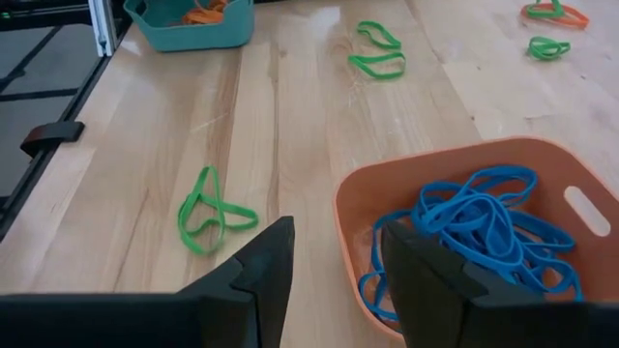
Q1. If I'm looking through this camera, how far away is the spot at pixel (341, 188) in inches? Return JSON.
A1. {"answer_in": 7.6}

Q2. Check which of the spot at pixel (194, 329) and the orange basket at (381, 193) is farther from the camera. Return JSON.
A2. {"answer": "orange basket at (381, 193)"}

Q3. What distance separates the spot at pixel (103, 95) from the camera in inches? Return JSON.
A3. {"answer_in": 14.7}

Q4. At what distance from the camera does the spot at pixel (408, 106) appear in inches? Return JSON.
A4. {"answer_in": 12.5}

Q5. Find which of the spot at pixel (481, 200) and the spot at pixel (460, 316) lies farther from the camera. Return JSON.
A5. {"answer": "spot at pixel (481, 200)"}

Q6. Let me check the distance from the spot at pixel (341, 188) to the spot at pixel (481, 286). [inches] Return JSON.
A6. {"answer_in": 5.2}

